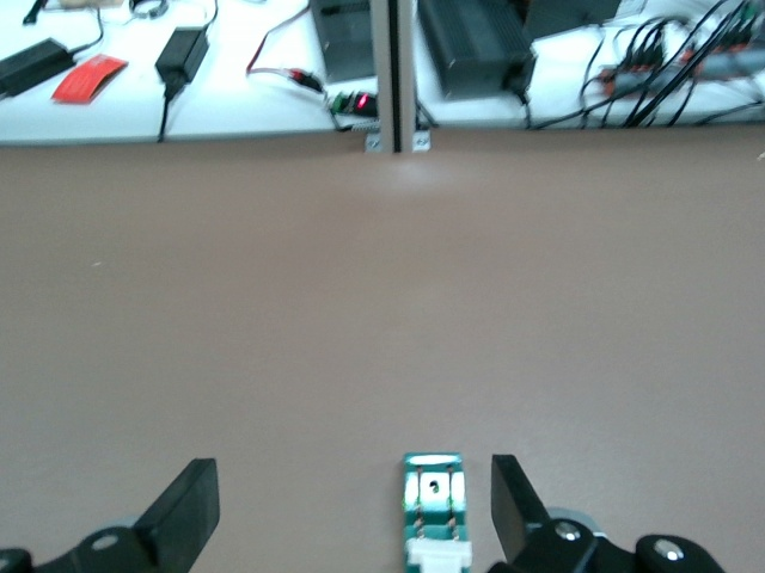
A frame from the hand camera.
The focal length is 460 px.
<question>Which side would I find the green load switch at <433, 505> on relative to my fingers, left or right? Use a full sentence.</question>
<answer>With the gripper as reference, the green load switch at <433, 505> sits to the right.</answer>
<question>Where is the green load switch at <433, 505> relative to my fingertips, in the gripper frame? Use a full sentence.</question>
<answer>It's 4.2 cm right, 9.3 cm down and 13.6 cm forward in the gripper's frame.</answer>
